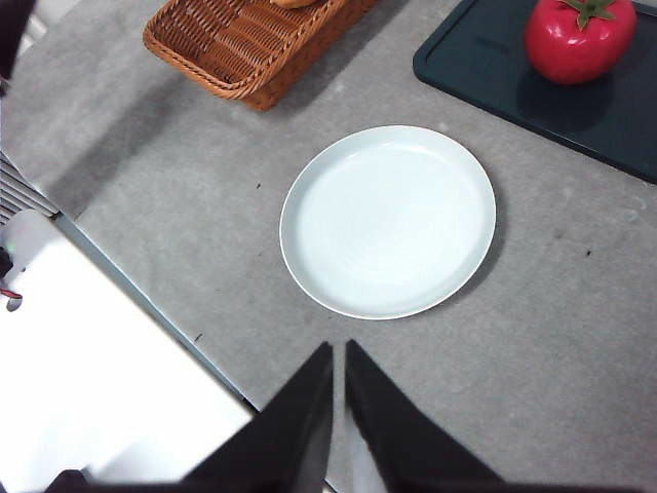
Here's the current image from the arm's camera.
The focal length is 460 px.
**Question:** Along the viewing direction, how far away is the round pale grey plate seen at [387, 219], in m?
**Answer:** 0.408 meters

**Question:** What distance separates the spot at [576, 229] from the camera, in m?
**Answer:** 0.365 meters

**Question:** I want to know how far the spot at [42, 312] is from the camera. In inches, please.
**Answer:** 18.5 inches

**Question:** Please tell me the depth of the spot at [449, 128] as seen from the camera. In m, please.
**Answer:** 0.435 meters

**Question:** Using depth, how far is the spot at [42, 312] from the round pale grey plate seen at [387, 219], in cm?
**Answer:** 36.0 centimeters

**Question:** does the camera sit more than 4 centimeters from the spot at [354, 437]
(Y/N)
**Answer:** Y

